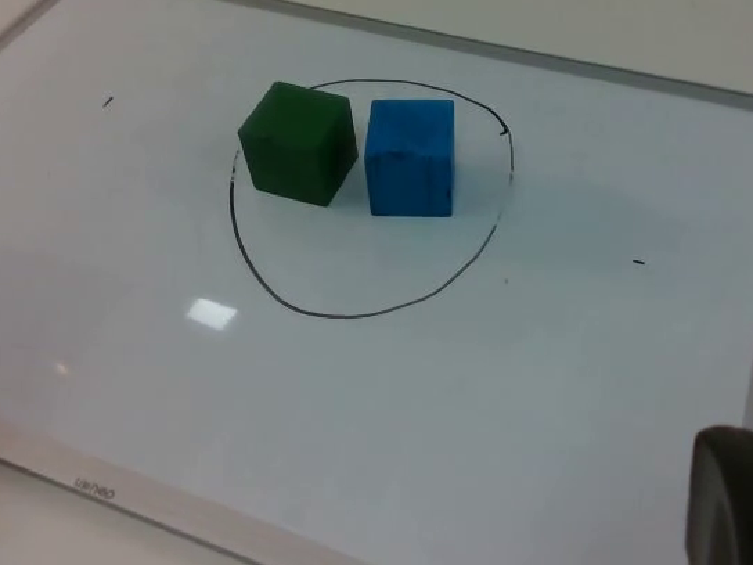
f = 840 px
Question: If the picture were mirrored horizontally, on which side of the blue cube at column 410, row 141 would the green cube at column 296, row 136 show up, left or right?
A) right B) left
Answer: A

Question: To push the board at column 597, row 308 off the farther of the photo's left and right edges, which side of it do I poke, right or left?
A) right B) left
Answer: A

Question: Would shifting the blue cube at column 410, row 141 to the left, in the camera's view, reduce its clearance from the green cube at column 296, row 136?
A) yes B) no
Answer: A

